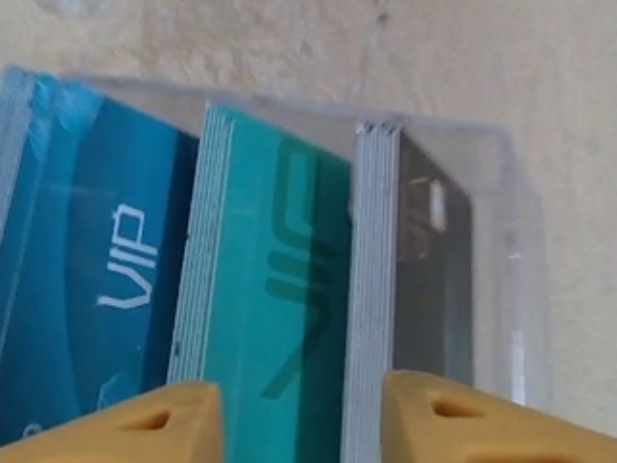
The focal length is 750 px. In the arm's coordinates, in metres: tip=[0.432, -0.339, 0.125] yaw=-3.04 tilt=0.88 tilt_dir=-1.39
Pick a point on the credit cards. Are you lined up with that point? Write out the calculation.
Credit cards: pixel (279, 292)
Going straight down, the gripper lands at: (322, 431)
Error right in the image ≈ -0.008 m
Error up in the image ≈ 0.026 m
Image right, in the arm's axes = (cos(yaw), sin(yaw)) = (cos(-3.04), sin(-3.04)) = (-0.995, -0.101)
Image up, in the arm's axes = (-sin(yaw), cos(yaw)) = (0.101, -0.995)
Move = error right · image right + error up · image up = -0.008 · (-0.995, -0.101) + 0.026 · (0.101, -0.995) = (0.011, -0.025) m
Target = tip + move = (0.432, -0.339) + (0.011, -0.025) = (0.443, -0.364) m
Distance to move = √(0.011² + (-0.025)²) = 0.027 m
Lined up (within 0.02 m)? 0.027 ≥ 0.02, so no
